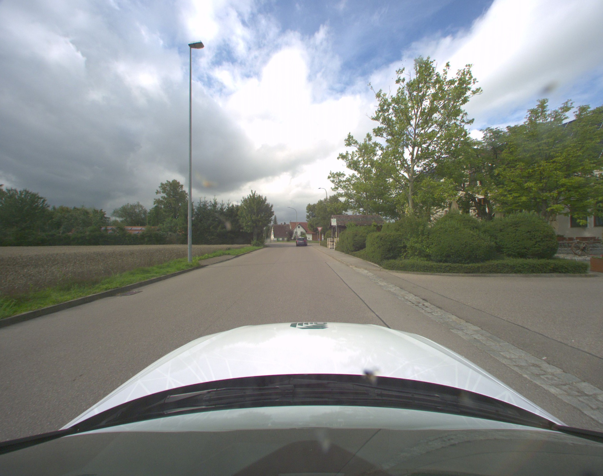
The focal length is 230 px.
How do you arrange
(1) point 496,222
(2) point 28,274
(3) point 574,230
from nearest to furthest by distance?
(2) point 28,274 → (1) point 496,222 → (3) point 574,230

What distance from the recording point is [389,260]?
393 inches

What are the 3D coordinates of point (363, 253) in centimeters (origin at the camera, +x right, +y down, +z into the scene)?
(347, 100, 1349)

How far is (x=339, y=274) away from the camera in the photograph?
9180 millimetres

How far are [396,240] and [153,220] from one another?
245ft

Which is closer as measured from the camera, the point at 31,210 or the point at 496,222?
the point at 496,222

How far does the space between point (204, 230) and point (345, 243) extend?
102 ft

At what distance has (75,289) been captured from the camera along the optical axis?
6252mm

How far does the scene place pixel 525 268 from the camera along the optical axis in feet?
26.2

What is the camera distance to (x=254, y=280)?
27.7ft

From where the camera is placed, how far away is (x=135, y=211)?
71733 millimetres

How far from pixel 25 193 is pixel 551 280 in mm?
65320

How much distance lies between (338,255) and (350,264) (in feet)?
17.0

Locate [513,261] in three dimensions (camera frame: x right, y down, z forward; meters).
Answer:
(7.57, 0.88, 8.21)

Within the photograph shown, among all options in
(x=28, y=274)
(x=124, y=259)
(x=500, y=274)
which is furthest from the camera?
(x=124, y=259)

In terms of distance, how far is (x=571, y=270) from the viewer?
7875 mm

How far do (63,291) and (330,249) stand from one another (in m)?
22.8

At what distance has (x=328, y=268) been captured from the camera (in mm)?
11078

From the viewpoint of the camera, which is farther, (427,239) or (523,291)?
(427,239)

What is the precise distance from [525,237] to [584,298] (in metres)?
3.87

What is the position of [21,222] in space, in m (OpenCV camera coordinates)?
(-49.35, -2.52, 39.20)

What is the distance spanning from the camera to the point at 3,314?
431 centimetres

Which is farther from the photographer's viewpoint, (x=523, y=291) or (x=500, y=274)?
(x=500, y=274)
